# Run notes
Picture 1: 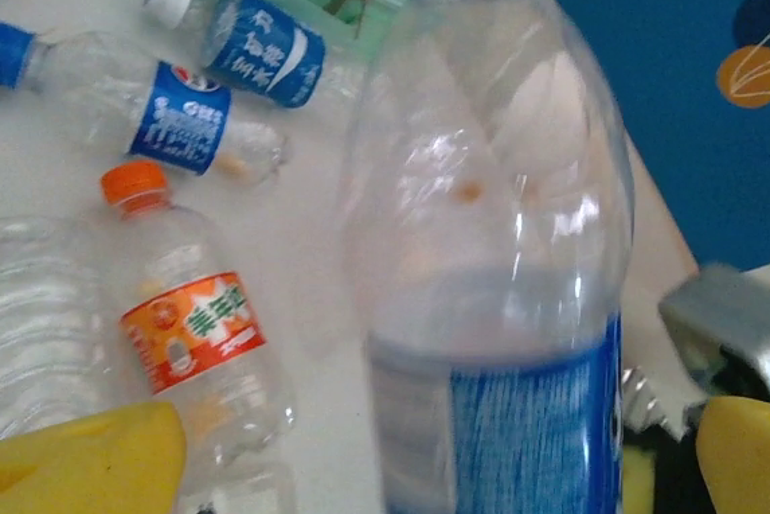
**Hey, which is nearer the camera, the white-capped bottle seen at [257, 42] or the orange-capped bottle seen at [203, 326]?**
orange-capped bottle

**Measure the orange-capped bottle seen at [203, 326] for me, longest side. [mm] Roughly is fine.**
159

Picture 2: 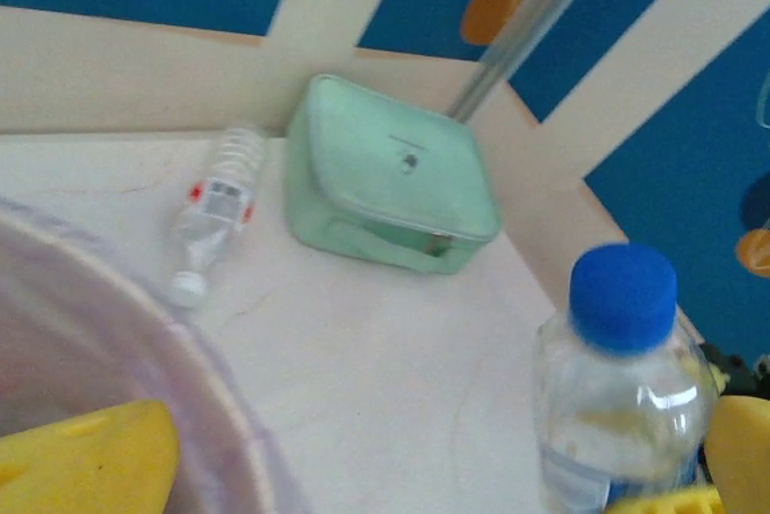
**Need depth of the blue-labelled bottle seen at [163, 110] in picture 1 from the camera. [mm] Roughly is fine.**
282

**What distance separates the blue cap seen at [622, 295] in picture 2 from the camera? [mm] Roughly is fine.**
150

